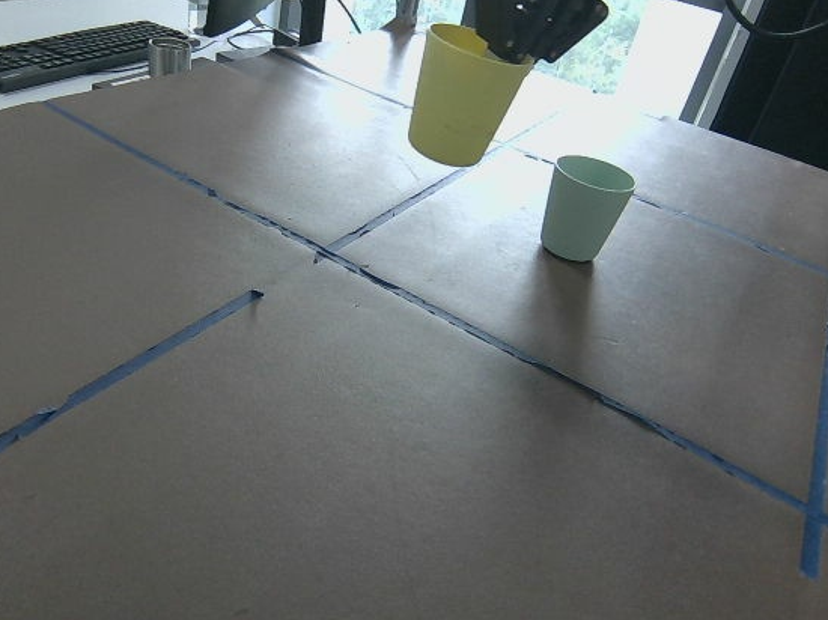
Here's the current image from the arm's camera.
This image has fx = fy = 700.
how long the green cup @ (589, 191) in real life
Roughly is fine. 10 centimetres
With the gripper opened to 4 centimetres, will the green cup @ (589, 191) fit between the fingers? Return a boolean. false
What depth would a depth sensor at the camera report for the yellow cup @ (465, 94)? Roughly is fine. 57 centimetres
